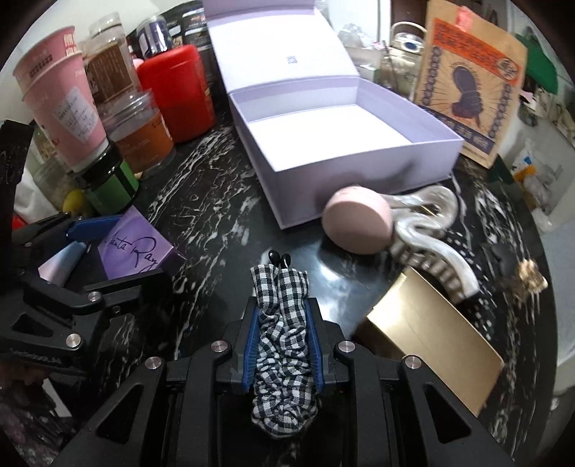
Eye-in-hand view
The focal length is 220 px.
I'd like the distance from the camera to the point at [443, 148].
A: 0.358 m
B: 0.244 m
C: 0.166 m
C
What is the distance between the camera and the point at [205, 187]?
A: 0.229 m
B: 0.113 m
A
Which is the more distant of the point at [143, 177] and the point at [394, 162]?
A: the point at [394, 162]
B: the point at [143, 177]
B
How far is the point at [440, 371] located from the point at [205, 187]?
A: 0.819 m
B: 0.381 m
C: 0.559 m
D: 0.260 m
D
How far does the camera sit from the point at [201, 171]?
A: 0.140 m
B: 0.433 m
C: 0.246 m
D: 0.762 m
C
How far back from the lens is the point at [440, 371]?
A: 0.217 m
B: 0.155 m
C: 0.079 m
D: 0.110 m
C
